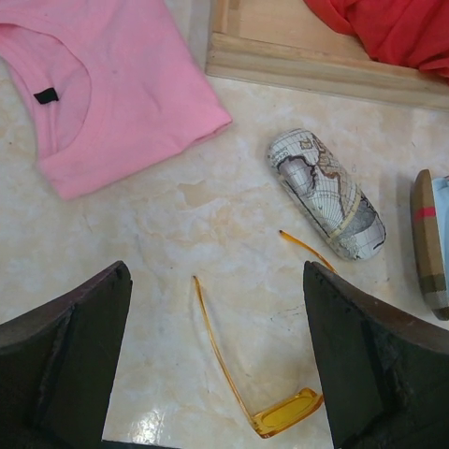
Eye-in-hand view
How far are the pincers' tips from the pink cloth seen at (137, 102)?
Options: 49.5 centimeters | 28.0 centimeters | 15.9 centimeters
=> 28.0 centimeters
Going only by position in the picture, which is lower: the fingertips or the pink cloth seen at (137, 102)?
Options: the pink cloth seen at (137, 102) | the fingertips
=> the fingertips
